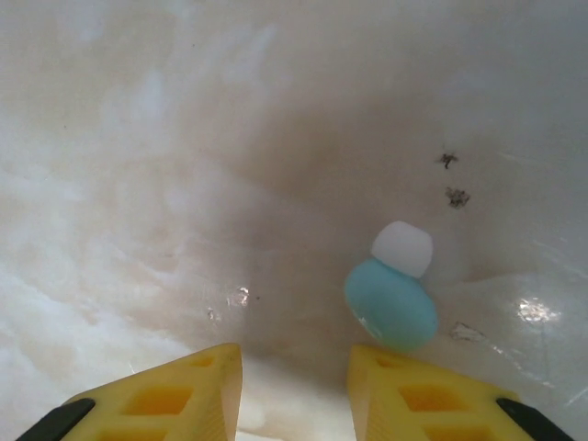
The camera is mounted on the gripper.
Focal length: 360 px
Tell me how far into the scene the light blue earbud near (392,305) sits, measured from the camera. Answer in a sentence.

The light blue earbud near (392,305) lies at roughly 8.4 cm from the camera.

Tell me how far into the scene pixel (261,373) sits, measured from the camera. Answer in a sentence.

Pixel (261,373) lies at roughly 10.2 cm from the camera.

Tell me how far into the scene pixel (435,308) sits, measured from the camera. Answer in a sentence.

Pixel (435,308) lies at roughly 8.3 cm from the camera.

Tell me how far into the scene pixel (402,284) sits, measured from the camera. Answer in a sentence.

Pixel (402,284) lies at roughly 8.3 cm from the camera.

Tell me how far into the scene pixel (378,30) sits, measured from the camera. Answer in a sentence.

Pixel (378,30) lies at roughly 7.3 cm from the camera.

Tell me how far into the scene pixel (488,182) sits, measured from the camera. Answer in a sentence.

Pixel (488,182) lies at roughly 7.4 cm from the camera.

